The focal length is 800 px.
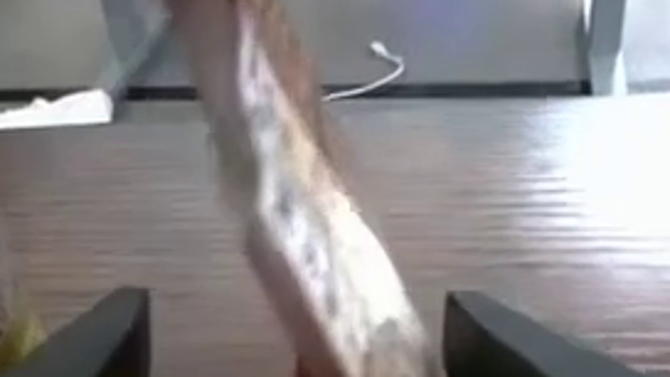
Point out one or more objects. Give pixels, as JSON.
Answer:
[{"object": "glossy reddish-brown packet", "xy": [323, 358]}]

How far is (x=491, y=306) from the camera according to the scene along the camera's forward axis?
0.10 m

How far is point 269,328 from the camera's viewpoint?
0.19 metres

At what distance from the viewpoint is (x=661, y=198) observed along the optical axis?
0.21 meters

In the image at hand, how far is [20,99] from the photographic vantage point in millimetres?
2150

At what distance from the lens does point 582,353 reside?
0.09 m

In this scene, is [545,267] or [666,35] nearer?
[545,267]

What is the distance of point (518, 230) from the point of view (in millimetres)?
210

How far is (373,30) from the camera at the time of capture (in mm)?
2312

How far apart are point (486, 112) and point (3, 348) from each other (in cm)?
18.4

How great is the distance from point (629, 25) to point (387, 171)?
2090 millimetres

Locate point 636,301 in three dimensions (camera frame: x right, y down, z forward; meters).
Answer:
(0.066, 0.025, 0.187)

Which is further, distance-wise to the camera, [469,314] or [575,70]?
[575,70]

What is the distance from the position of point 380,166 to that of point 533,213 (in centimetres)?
4.5

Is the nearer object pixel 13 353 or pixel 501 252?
pixel 13 353

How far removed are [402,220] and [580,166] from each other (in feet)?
0.17

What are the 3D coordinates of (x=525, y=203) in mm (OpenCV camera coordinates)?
(49, 4, 218)

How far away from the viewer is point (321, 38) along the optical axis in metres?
2.30
